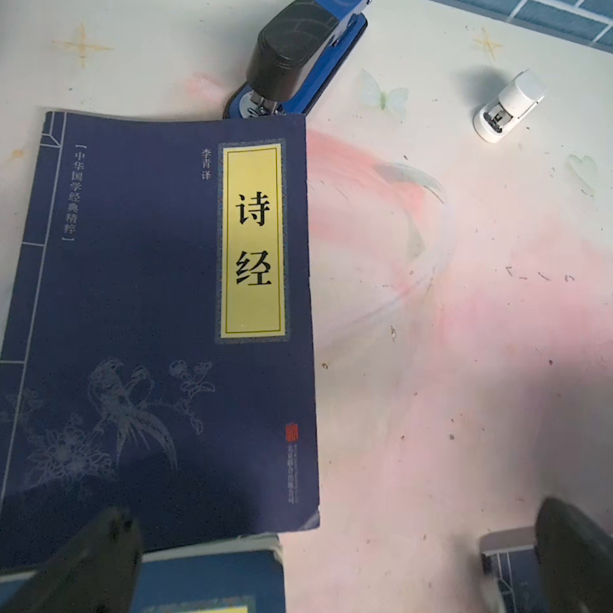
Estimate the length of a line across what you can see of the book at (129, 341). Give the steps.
Actual span: about 12.6 cm
Opposite edges: (3, 341), (312, 341)
Span in the image = 312 - 3 = 309 px
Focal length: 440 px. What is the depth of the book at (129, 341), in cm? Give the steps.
Depth = focal length * actual span / span in the image = 440 * 12.6 / 309 = 17.9 cm
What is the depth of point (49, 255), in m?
0.194
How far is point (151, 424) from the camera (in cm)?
18.4
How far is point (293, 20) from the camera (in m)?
0.231
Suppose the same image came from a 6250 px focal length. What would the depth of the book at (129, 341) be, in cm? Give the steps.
Depth = focal length * actual span / span in the image = 6250 * 12.6 / 309 = 254.9 cm
